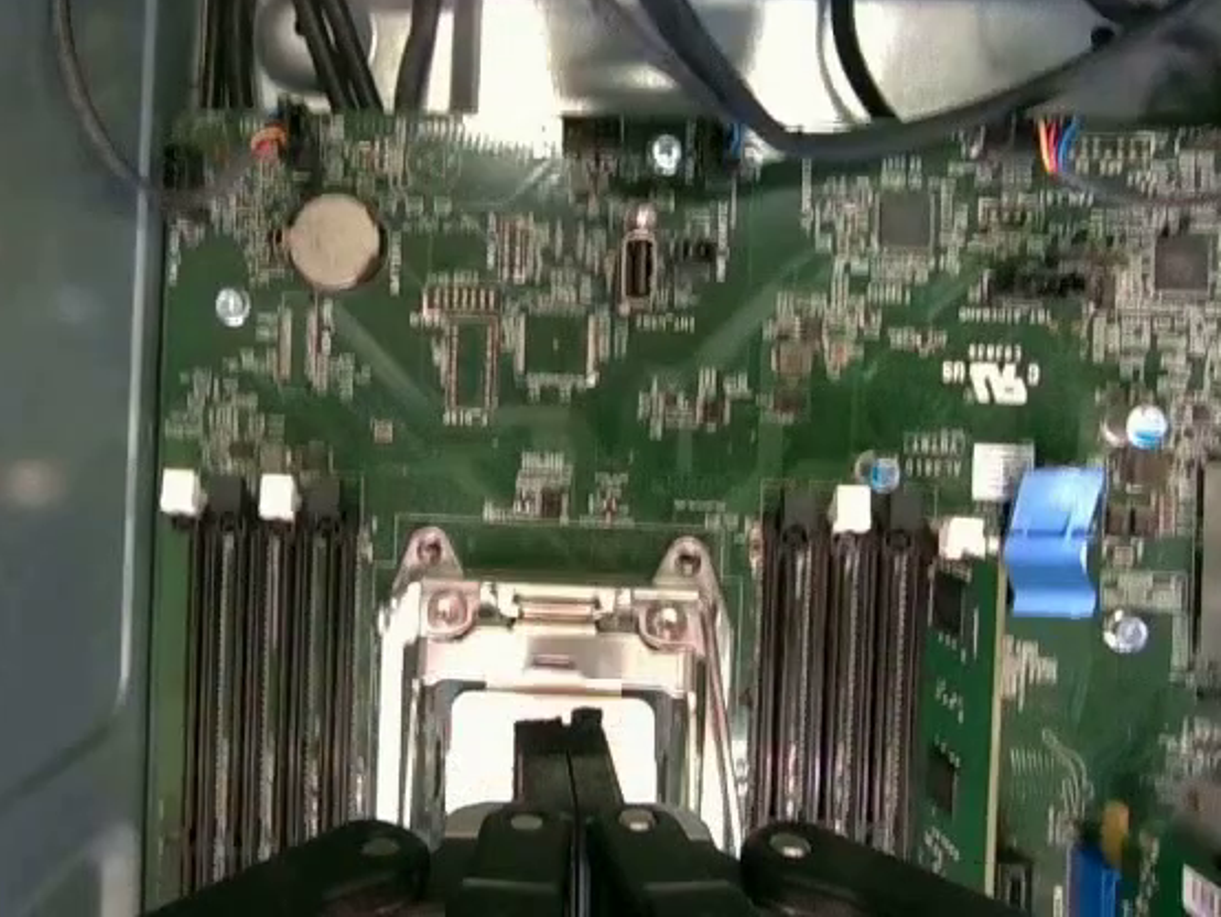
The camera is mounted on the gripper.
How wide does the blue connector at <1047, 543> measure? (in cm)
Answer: 1.7 cm
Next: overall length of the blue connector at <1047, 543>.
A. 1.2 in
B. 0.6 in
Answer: A. 1.2 in
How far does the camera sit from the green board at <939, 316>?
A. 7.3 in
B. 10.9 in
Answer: A. 7.3 in
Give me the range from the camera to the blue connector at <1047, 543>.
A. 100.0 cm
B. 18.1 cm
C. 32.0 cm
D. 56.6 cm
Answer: B. 18.1 cm
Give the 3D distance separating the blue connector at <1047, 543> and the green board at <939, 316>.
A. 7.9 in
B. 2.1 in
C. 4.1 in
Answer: B. 2.1 in
